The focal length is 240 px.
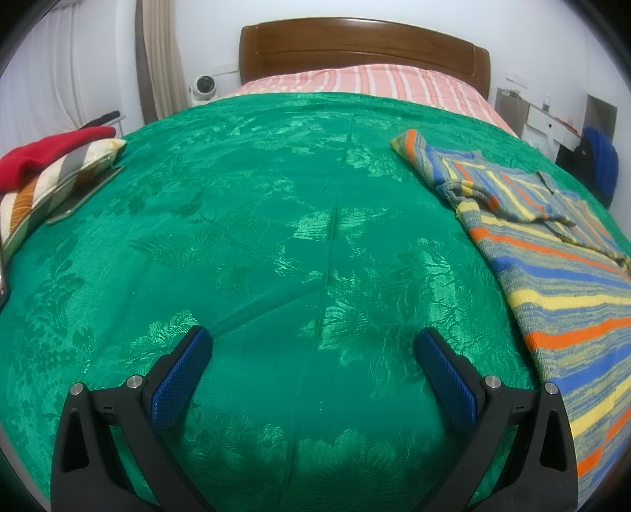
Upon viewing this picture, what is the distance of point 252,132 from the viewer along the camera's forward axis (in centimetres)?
31.5

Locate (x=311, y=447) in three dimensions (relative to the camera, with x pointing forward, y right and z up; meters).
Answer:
(0.065, 0.000, -0.064)

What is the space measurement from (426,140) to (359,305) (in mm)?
353

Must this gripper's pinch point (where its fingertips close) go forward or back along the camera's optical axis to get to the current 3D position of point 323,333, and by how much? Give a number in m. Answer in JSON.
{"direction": "back", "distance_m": 0.033}

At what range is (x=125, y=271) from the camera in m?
0.12

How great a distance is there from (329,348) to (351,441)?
0.04 meters

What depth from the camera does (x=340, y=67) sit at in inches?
46.33

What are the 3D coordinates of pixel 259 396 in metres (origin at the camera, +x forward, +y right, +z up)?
(0.078, -0.019, -0.050)

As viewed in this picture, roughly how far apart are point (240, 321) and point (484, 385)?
0.328 ft

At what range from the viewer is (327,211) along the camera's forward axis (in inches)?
6.32

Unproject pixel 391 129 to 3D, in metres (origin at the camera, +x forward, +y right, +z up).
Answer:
(0.350, 0.134, 0.221)

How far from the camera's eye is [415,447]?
6.2 centimetres

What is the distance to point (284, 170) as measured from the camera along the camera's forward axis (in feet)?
0.69

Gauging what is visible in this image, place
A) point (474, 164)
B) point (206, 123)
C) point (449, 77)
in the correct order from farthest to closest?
point (449, 77) → point (206, 123) → point (474, 164)

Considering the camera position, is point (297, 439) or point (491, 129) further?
point (491, 129)

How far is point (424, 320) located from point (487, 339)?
0.119 ft

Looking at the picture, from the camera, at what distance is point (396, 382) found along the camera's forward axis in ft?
0.27

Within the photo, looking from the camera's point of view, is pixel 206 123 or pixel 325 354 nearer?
pixel 325 354

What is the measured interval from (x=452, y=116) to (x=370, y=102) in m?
0.29

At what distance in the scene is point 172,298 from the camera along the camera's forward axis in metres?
0.11

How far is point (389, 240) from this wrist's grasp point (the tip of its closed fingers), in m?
0.07

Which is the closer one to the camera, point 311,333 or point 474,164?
point 311,333

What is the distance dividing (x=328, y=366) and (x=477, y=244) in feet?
0.40

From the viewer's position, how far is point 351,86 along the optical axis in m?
1.03

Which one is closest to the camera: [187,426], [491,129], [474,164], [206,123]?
[187,426]

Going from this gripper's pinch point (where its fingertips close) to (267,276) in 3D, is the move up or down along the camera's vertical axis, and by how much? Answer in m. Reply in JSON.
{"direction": "up", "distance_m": 0.027}

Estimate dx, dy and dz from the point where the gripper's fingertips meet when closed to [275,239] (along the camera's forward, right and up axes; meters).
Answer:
(0.009, -0.021, 0.048)
